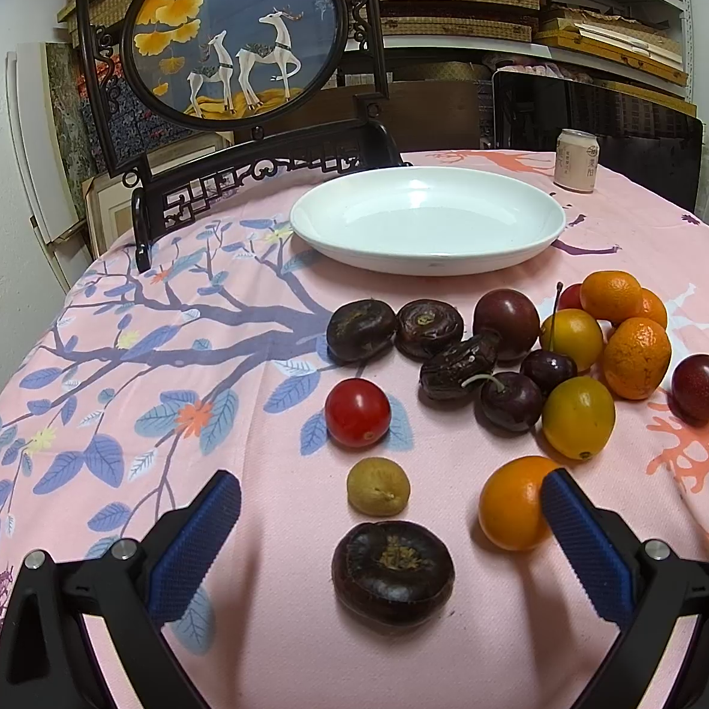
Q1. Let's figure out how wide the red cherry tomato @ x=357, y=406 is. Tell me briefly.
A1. Maybe 2.9 cm.

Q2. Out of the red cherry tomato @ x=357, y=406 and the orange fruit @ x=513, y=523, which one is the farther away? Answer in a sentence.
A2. The red cherry tomato is further.

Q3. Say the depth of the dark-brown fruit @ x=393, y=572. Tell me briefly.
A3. 10.5 cm.

